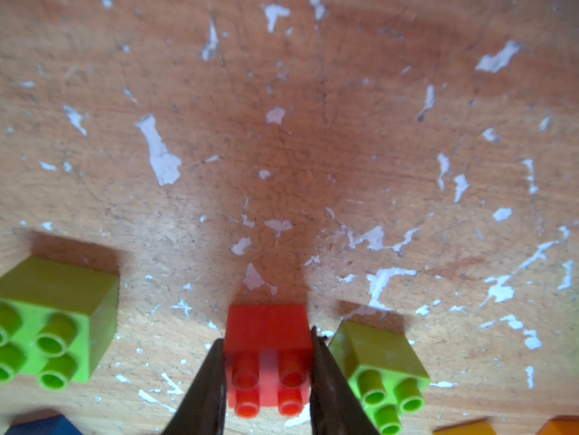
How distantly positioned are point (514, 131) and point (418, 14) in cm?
4.7

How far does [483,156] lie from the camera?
0.085 metres

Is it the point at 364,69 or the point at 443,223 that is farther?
the point at 443,223

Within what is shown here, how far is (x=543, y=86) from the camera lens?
7.8cm

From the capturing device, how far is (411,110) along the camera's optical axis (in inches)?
3.00

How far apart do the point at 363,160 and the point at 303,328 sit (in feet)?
0.195

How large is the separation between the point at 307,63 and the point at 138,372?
0.137 meters

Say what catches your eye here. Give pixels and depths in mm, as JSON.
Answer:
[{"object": "red brick", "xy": [267, 320], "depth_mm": 93}, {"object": "green brick", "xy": [41, 320], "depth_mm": 71}]

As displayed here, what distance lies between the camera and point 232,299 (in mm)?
98

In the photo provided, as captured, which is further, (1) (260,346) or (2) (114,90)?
(1) (260,346)

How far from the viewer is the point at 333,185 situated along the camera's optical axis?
83 millimetres

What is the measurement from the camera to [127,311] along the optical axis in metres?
0.095

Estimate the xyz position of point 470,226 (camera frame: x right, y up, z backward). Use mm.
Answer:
(66, -3, -96)

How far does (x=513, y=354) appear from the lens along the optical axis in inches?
5.09

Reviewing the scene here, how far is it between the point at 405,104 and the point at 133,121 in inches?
3.18

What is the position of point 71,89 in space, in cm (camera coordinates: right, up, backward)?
(-6.1, 3.3, -6.2)

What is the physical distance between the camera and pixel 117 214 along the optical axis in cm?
7.8
